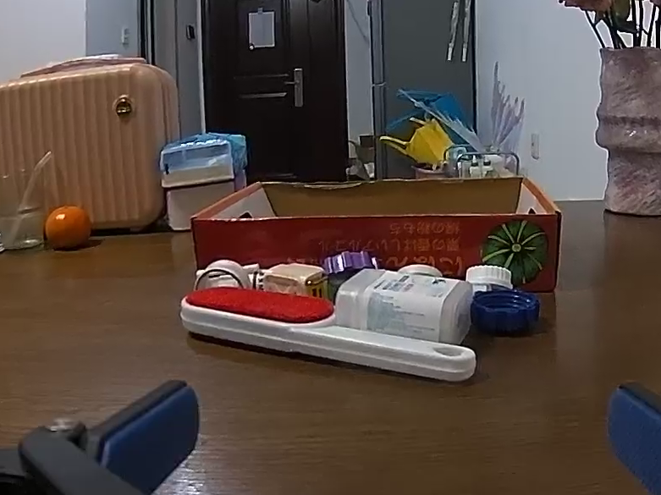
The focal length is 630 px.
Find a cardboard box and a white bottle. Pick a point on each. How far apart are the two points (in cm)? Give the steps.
Cardboard box: pixel (453, 226), depth ≈ 52.5 cm
White bottle: pixel (387, 302), depth ≈ 41.4 cm
Gap in the image plane ≈ 7.4 cm
Depth gap = 52.5 - 41.4 = 11.1 cm
Distance = sqrt(gap in the image plane^2 + depth gap^2) = sqrt(7.4^2 + 11.1^2) = 13.3 cm
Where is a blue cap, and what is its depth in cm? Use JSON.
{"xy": [499, 310], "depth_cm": 44.5}
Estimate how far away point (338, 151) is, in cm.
513.4
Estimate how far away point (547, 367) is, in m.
0.398
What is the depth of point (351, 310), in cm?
42.1
